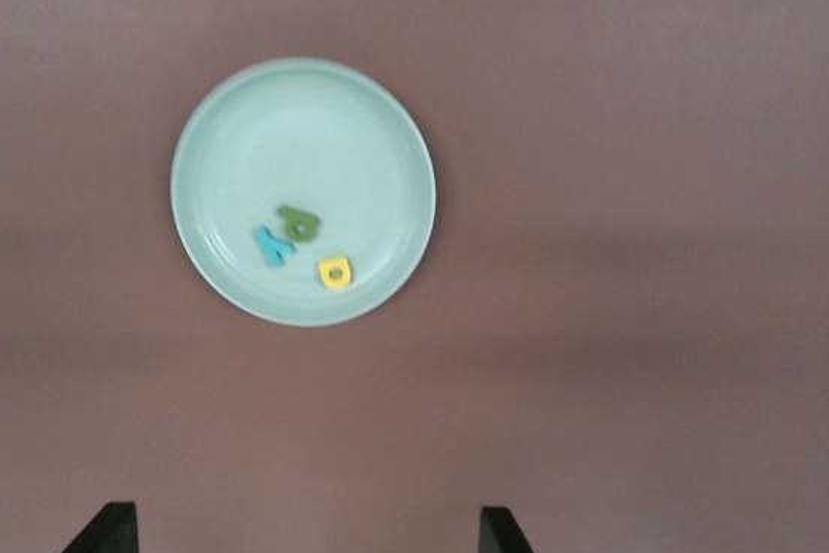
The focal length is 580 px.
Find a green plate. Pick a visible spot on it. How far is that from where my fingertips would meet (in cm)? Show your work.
Where the fingertips would meet: at (313, 519), depth ≈ 16.4 cm
Green plate: at (307, 135), depth ≈ 43.5 cm
Forward = object depth − fingertip depth = 43.5 − 16.4 = 27.1 cm
Right of the fingertips ≈ -2.3 cm
Down from the fingertips ≈ -18.8 cm
Distance = √(forward² + right² + down²) = √(27.1² + (-2.3)² + (-18.8)²) = 33.1 cm
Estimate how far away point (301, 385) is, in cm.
51.5
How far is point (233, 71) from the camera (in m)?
0.427
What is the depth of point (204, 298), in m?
0.489
